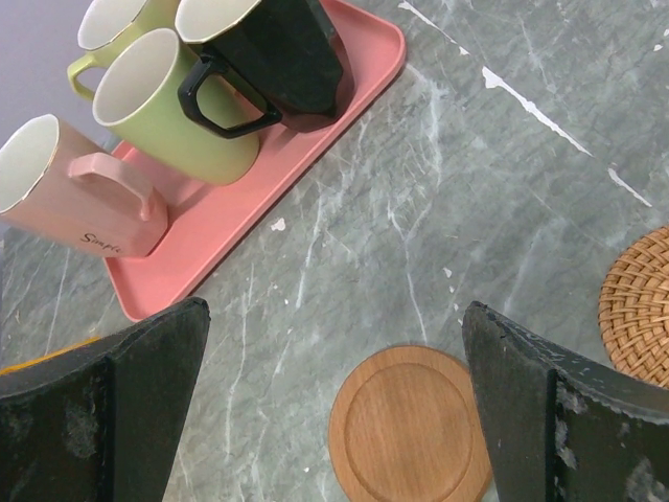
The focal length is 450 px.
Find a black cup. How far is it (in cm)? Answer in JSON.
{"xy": [279, 58], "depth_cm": 27.7}
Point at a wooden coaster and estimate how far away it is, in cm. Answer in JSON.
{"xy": [406, 439], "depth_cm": 22.8}
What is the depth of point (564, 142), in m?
0.256
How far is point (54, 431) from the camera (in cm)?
7.4
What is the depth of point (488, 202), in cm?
26.5
